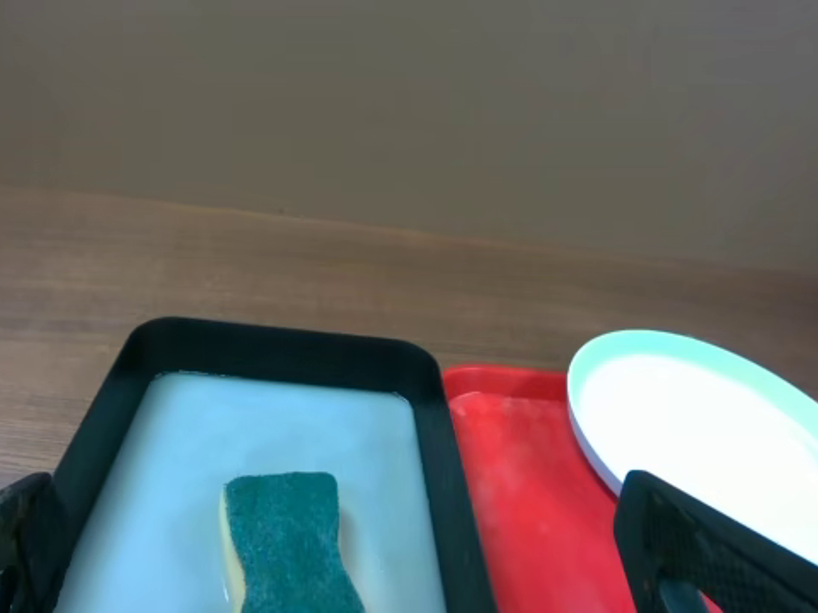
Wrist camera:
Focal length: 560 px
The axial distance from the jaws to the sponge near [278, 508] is 0.113 m.
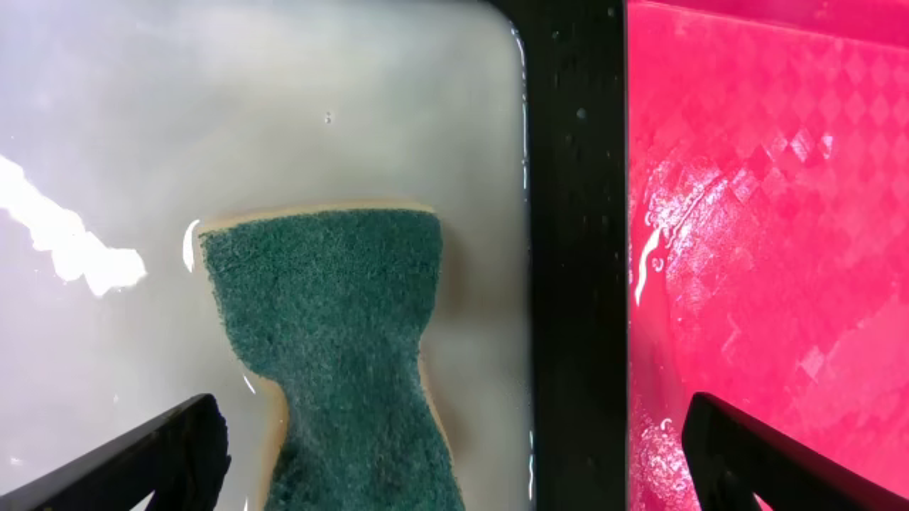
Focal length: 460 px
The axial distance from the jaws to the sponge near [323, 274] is 0.024 m.
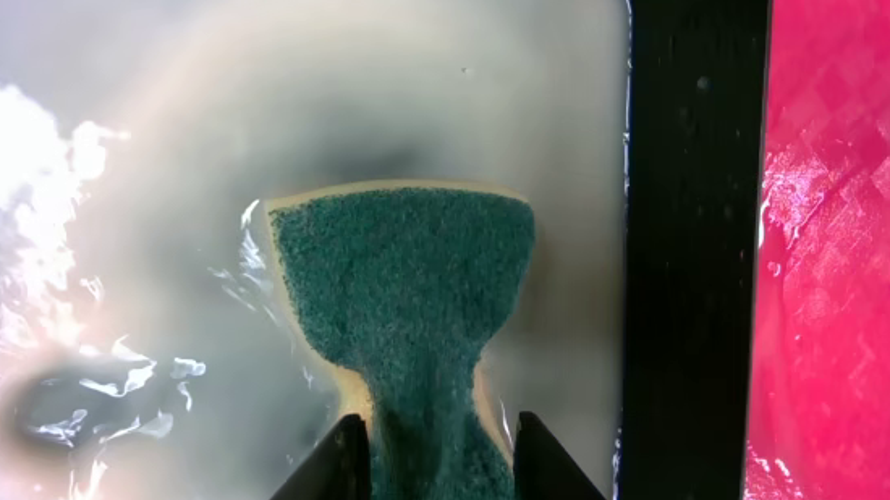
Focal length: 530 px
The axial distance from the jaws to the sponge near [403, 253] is 0.019 m.
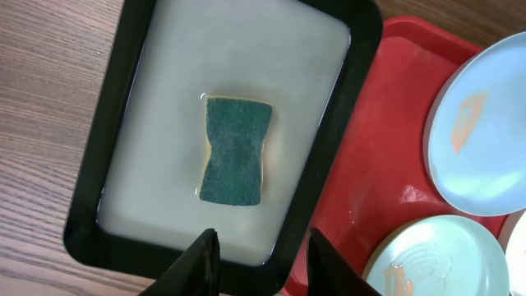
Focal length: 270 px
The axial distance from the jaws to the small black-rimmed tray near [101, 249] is 0.093 m.
